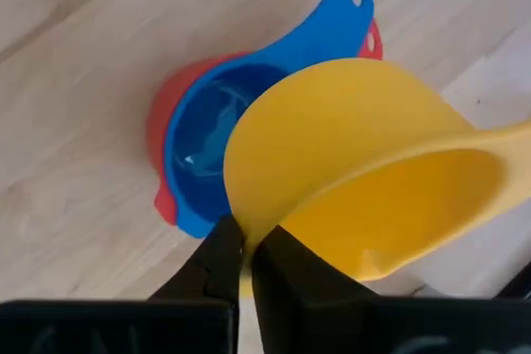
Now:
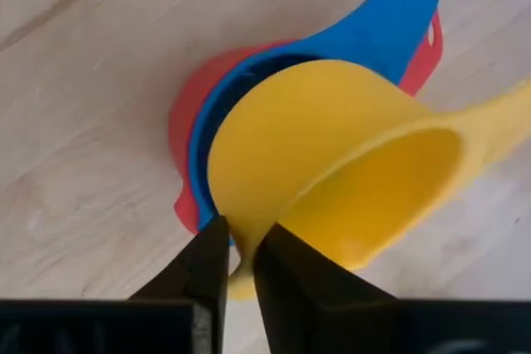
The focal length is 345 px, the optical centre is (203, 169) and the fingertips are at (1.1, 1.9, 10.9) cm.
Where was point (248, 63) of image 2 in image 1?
[213, 73]
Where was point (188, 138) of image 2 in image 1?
[163, 142]
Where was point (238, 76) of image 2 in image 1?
[206, 84]
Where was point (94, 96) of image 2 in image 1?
[75, 108]
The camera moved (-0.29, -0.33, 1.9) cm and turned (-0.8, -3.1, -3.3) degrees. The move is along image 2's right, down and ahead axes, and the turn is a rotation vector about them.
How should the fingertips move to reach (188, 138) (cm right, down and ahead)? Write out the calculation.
Match in image 1: (163, 142)
Lens distortion: small
Corrected for the turn = (163, 142) rotated by (0.8, 3.1, 3.3) degrees = (184, 136)
Shift in x = 184 − 188 = -4 px, too small to triangulate
Depth ≈ 12.1 cm
Right of the camera = (x − centre x) × depth ÷ focal length = (188 − 203) × 12.1 ÷ 345 = -0.5 cm
Down from the camera = (y − centre y) × depth ÷ focal length = (138 − 169) × 12.1 ÷ 345 = -1.1 cm
From the fingertips = (right, down, depth) − fingertips = (-0.5, -1.1, 12.1) − (1.1, 1.9, 10.9) = (-1.6, -3.0, 1.2) cm
Would closing now pinch that exact spot? no
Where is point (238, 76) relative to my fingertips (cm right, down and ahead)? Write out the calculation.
Match in image 1: (206, 84)
Lens distortion: small
Corrected for the turn = (206, 84) rotated by (0.8, 3.1, 3.3) degrees = (230, 80)
Shift in x = 230 − 238 = -8 px, too small to triangulate
Depth ≈ 11.9 cm
Right of the camera = (x − centre x) × depth ÷ focal length = (238 − 203) × 11.9 ÷ 345 = 1.2 cm
Down from the camera = (y − centre y) × depth ÷ focal length = (76 − 169) × 11.9 ÷ 345 = -3.2 cm
From the fingertips = (right, down, depth) − fingertips = (1.2, -3.2, 11.9) − (1.1, 1.9, 10.9) = (0.1, -5.1, 1.0) cm
Would closing now pinch that exact spot? no
